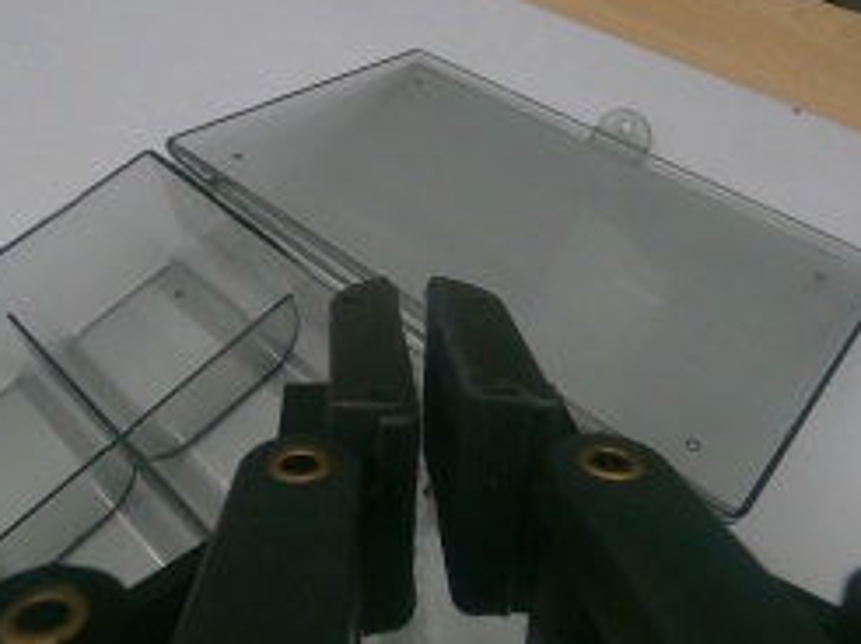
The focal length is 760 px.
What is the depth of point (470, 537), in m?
0.08
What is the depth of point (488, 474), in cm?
7.5
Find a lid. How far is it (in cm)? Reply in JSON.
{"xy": [687, 302], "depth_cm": 22.4}
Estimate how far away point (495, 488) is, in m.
0.07
